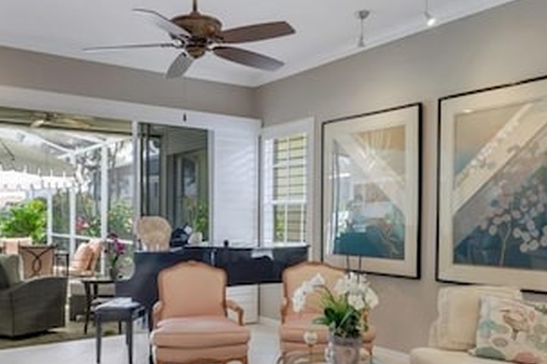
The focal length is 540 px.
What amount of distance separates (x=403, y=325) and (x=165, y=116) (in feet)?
10.9

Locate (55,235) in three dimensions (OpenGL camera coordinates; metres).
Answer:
(-4.05, -0.99, -9.69)

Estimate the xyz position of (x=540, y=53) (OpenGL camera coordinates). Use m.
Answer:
(1.87, 0.88, -4.13)

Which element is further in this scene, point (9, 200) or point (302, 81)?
point (9, 200)

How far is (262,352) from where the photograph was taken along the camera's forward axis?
5009 mm

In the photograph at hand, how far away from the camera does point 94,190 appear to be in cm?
887

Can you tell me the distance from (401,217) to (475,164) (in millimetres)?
819

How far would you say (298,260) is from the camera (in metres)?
5.34

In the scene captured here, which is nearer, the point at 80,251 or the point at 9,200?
the point at 80,251

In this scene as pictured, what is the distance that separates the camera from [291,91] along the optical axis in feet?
20.9

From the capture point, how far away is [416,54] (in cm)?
501

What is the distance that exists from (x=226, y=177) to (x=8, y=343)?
119 inches

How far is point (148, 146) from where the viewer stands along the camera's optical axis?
6.23 metres

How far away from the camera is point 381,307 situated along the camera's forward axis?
5.09 metres

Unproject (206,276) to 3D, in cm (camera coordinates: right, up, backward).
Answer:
(-53, -75, -418)

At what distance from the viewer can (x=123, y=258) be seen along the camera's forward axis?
22.9 feet

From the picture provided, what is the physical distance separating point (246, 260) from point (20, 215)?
5665 mm

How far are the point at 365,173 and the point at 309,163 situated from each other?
0.88m

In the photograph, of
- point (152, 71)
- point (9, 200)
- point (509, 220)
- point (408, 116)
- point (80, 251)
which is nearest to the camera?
point (509, 220)

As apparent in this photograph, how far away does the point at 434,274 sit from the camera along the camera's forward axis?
15.2 feet

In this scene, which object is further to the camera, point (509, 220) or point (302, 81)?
point (302, 81)

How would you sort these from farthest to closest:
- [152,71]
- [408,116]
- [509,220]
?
[152,71], [408,116], [509,220]

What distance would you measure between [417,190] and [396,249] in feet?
1.86
